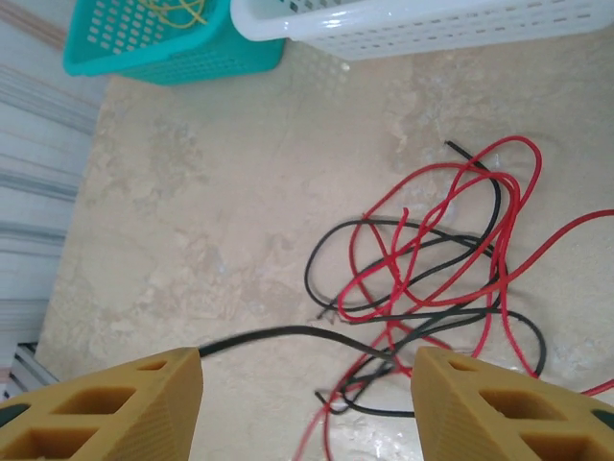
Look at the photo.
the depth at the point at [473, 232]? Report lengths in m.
0.254
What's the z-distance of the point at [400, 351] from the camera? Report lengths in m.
0.268
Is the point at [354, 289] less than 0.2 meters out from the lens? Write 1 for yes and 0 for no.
0
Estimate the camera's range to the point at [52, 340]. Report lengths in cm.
53.8
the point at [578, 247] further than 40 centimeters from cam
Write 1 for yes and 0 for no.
0
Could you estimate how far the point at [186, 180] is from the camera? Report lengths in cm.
43.1
